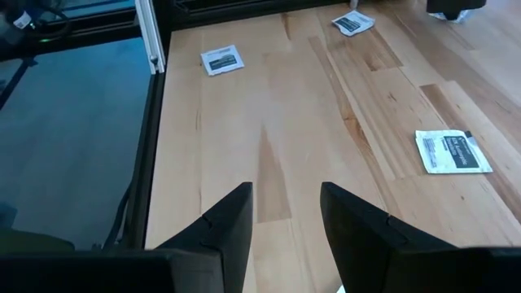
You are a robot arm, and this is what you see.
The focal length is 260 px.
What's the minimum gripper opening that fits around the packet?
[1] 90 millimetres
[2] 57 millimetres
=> 2
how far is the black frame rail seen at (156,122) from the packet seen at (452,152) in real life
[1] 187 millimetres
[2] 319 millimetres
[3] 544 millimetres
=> 2
